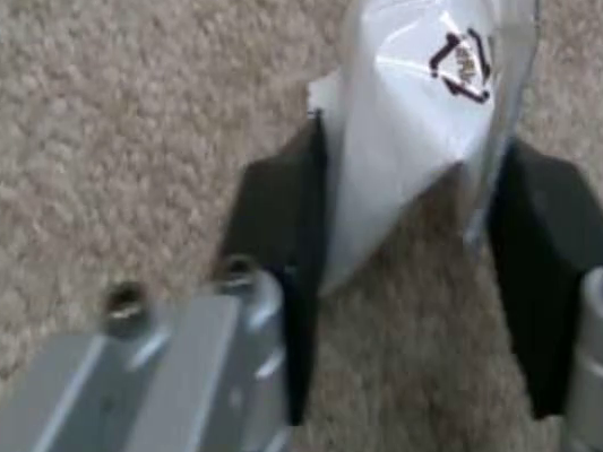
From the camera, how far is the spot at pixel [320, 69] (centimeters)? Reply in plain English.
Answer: Looking through the camera, the spot at pixel [320, 69] is about 14.2 centimeters away.
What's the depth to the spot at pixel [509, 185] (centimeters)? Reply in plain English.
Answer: Along the camera's viewing axis, the spot at pixel [509, 185] is 10.2 centimeters out.
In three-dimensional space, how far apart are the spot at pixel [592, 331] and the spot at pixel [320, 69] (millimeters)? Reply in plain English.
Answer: As the crow flies, the spot at pixel [592, 331] to the spot at pixel [320, 69] is 87 millimeters.
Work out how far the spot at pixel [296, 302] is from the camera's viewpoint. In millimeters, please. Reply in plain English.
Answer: The camera sees the spot at pixel [296, 302] at a depth of 85 millimeters.
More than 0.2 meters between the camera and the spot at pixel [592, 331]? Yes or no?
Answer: No
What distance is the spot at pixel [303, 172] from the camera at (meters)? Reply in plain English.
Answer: Relative to the camera, the spot at pixel [303, 172] sits at a depth of 0.102 meters.
